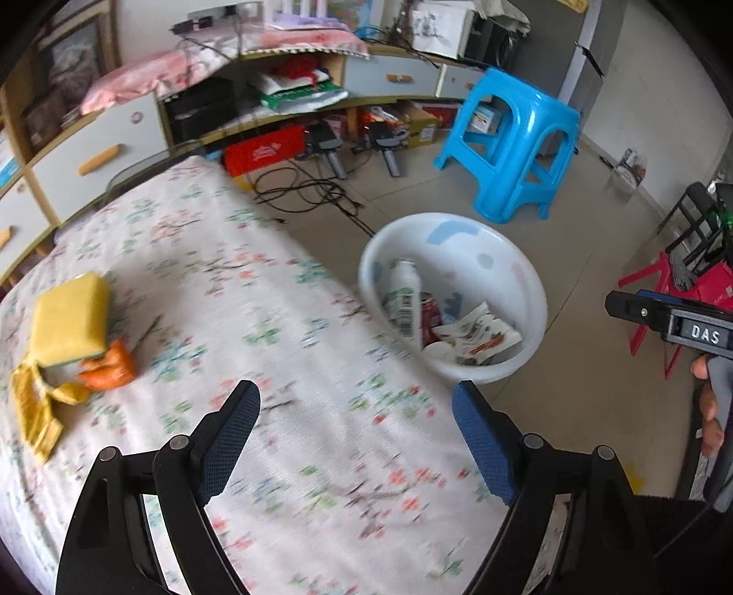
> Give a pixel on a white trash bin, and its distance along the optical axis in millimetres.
x=458, y=238, 296 millimetres
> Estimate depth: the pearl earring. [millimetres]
can't see any pearl earring
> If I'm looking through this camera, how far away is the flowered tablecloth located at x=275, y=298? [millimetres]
212 millimetres
